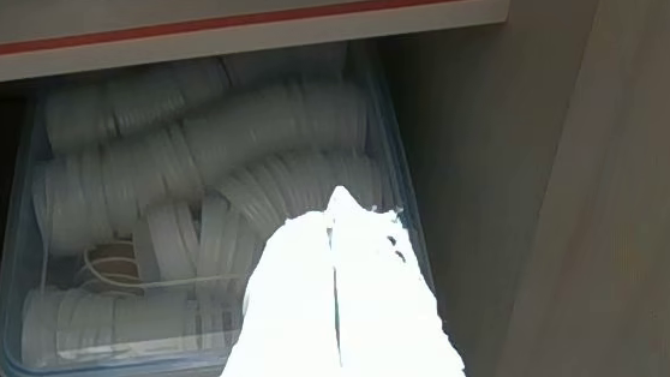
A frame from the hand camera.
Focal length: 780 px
What depth does the camera see the point at (365, 7) at? Tell me briefly.
Answer: 15.8 inches.
Depth check: which is nearer the camera, the point at (311, 57) or the point at (441, 79)? Answer in a sentence.
Answer: The point at (441, 79) is nearer.
Depth-wise, the point at (105, 261) or the point at (420, 23): which comes first? Answer in a sentence.
Answer: The point at (420, 23) is nearer the lens.
What's the depth of the point at (214, 305) in this frame? Answer in a sentence.
Answer: It's roughly 21.0 inches from the lens.
Give me the range from the camera to the point at (48, 267). Answer in a sentence.
Answer: The point at (48, 267) sits about 22.3 inches away.
Q: distance between the point at (365, 7) and the point at (311, 57)? Tell me briefly.
Answer: Roughly 11.6 inches in a straight line.
Estimate how far the point at (420, 23) lies from the point at (441, 79) in the physical scene. Tell me briefly.
Answer: About 5.1 inches apart.
